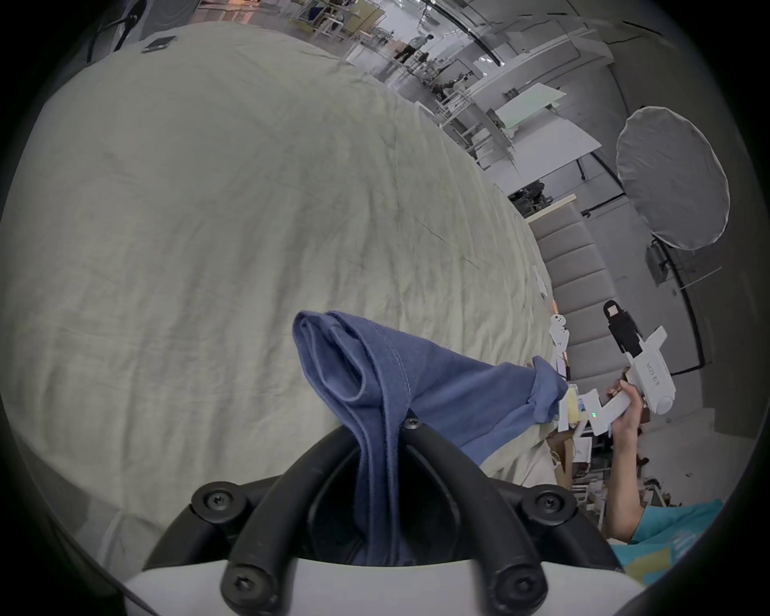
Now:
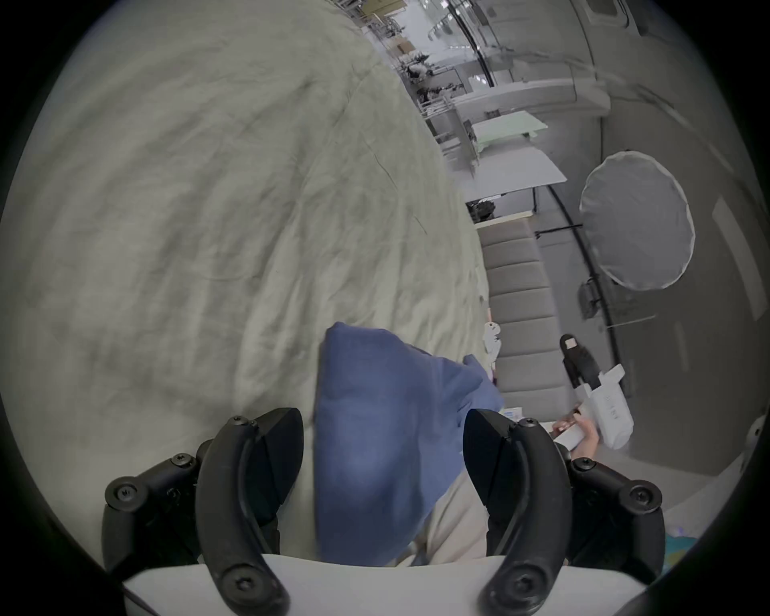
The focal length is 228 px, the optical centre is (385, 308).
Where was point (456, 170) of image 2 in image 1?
[495, 161]
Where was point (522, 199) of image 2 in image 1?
[569, 172]
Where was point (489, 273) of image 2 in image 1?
[548, 265]
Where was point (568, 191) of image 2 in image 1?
[607, 152]
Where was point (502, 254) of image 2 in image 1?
[558, 243]
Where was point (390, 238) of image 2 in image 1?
[453, 291]
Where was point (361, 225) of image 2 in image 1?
[434, 294]
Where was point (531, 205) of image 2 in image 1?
[579, 175]
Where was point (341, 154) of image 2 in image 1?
[409, 248]
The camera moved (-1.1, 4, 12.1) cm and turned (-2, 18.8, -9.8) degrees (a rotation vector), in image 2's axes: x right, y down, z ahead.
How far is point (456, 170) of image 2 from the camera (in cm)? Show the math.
In image 1: (495, 161)
Lens distortion: too large to triangulate
Depth by eye: about 310.8 cm
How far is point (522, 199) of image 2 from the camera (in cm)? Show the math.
In image 1: (569, 172)
Lens distortion: too large to triangulate
Depth by eye: about 742.4 cm
